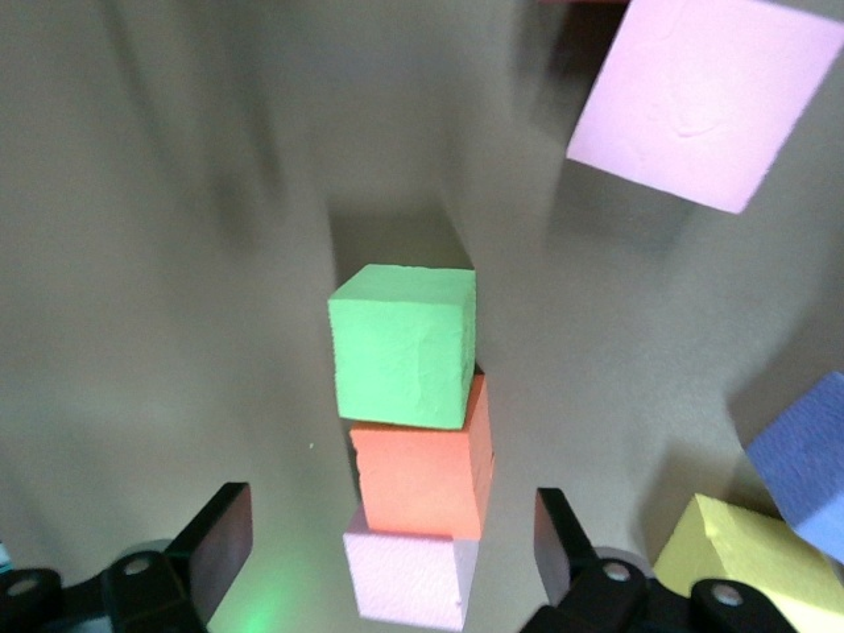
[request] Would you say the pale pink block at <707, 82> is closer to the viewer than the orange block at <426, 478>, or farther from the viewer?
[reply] Closer.
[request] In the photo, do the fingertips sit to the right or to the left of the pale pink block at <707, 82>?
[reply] Left.
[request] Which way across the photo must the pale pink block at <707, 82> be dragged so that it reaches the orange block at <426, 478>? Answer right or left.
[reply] Left.
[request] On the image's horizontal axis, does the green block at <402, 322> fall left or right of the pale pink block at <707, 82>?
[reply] Left.
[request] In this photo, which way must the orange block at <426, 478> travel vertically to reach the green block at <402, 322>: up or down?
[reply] Up.
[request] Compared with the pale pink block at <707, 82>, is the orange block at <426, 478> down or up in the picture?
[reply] Down.
